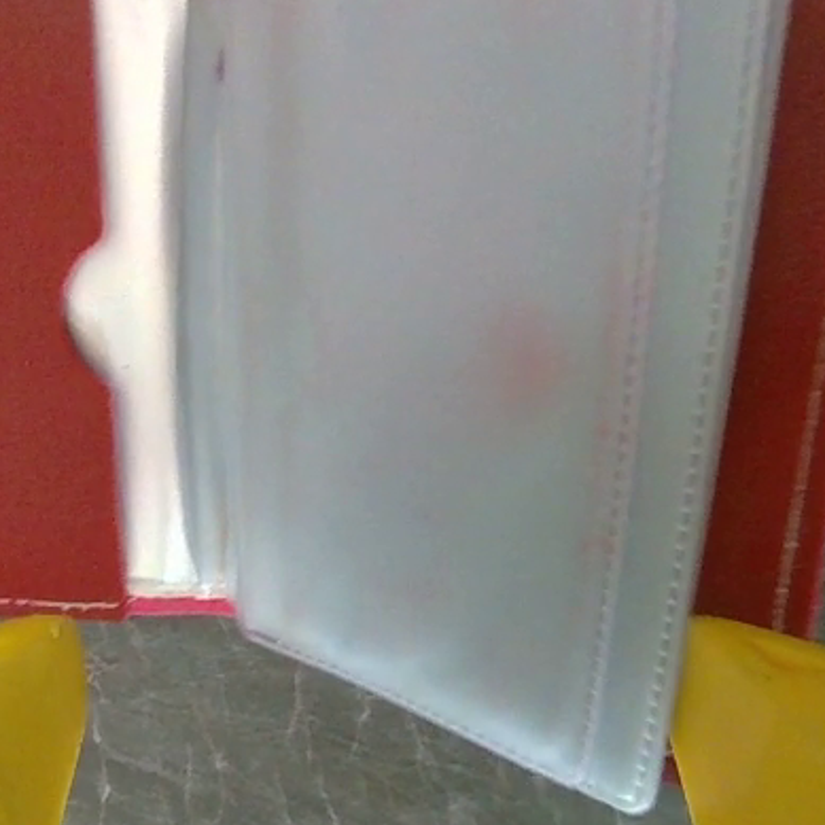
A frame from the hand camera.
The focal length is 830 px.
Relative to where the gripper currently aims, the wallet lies 0.1 cm left and 3.4 cm up.
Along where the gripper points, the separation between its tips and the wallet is 2.5 cm.
